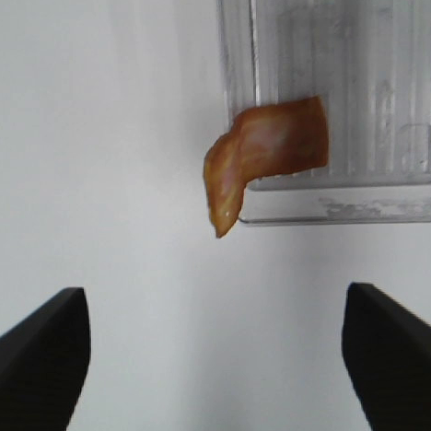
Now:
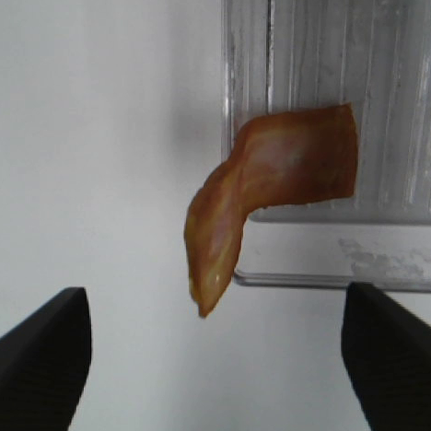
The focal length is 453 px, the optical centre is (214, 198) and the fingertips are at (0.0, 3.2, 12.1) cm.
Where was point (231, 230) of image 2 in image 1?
[235, 183]
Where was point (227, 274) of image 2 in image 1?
[234, 213]
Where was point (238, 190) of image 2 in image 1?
[238, 157]
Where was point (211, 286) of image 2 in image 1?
[223, 217]
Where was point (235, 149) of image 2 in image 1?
[234, 127]
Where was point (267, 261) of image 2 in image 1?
[264, 212]
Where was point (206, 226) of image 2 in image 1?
[218, 172]
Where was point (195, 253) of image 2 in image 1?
[211, 188]
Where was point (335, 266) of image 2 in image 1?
[314, 211]
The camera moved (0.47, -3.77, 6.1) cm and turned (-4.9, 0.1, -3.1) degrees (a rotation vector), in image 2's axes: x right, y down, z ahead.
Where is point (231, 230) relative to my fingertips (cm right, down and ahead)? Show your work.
In image 1: (235, 183)
Lens distortion: small
Without the rotation = (235, 183) rotated by (4.9, -0.1, 3.1) degrees = (236, 145)
Parallax in y = 145 − 230 = -85 px
Pixels from centre = 145 − 198 = -53 px
Depth = (focal length × move down − pixels from centre × move ahead) / parallax = (453 × (-3.77) − (-53) × 6.1) / (-85) = (-1707.81 − (-323.3)) / (-85) = -1384.51 / (-85) = 16.3 cm
Right of the camera = (x − centre x) × depth / focal length = (231 − 214) × 16.3 / 453 = 0.6 cm
Down from the camera = (y − centre y) × depth / focal length = (230 − 198) × 16.3 / 453 = 1.2 cm
Offset = (right, down, depth) − fingertips = (0.6, 1.2, 16.3) − (0.0, 3.2, 12.1) = (0.6, -2.0, 4.2) cm
If I closed now, would that point be between the fingertips? no
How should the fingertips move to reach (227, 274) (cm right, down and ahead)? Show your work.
In image 1: (234, 213)
Lens distortion: small
Without the rotation = (234, 213) rotated by (4.9, -0.1, 3.1) degrees = (233, 175)
Parallax in y = 175 − 274 = -99 px
Pixels from centre = 175 − 198 = -23 px
Depth = (focal length × move down − pixels from centre × move ahead) / parallax = (453 × (-3.77) − (-23) × 6.1) / (-99) = (-1707.81 − (-140.3)) / (-99) = -1567.51 / (-99) = 15.8 cm
Right of the camera = (x − centre x) × depth / focal length = (227 − 214) × 15.8 / 453 = 0.5 cm
Down from the camera = (y − centre y) × depth / focal length = (274 − 198) × 15.8 / 453 = 2.7 cm
Offset = (right, down, depth) − fingertips = (0.5, 2.7, 15.8) − (0.0, 3.2, 12.1) = (0.5, -0.5, 3.7) cm
If I closed now, would that point be between the fingertips? no
